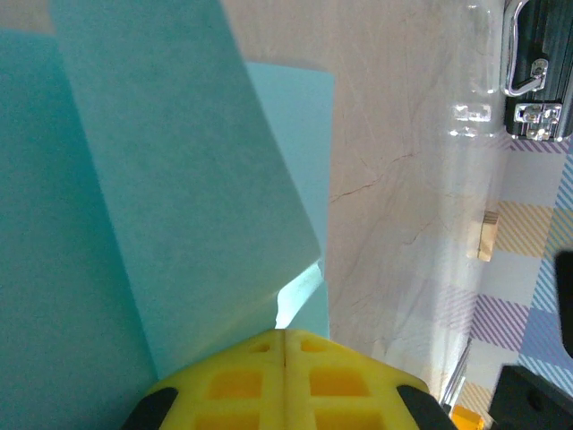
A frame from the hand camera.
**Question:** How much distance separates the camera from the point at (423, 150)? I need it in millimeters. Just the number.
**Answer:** 178

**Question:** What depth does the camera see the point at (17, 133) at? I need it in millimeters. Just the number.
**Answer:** 43

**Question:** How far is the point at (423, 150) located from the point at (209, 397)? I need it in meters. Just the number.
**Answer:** 0.158

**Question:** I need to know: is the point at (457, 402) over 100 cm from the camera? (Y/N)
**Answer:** N

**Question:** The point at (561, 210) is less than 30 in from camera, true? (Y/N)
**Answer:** Y

